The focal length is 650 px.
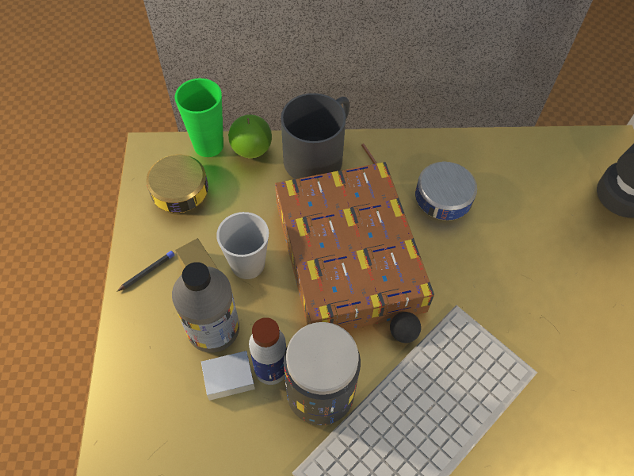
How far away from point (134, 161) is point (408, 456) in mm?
581

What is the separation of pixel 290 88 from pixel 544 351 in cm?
79.7

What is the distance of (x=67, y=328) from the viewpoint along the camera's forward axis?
1521 mm

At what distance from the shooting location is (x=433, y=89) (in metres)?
1.397

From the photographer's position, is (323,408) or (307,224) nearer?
(323,408)

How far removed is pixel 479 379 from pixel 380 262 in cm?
19.1

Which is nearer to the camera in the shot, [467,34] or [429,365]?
[429,365]

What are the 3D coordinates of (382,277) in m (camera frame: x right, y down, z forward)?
(0.083, 0.050, 0.826)

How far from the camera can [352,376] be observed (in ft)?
2.243

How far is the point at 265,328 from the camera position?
71.3cm

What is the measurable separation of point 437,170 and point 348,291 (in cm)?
24.7

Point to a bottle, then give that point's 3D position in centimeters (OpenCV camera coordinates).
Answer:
(268, 351), at (-5.4, 12.6, 72.4)

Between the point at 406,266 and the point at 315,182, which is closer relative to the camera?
the point at 406,266

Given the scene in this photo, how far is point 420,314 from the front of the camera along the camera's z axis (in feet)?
2.826

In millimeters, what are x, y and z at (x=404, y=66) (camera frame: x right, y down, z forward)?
(181, -354, 1336)

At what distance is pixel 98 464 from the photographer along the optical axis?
2.493 feet

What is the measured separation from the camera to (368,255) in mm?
842

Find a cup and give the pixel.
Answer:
(244, 241)

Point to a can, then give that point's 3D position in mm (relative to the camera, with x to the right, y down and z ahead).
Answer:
(177, 183), at (-198, -77, 921)

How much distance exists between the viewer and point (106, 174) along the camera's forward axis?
68.73 inches
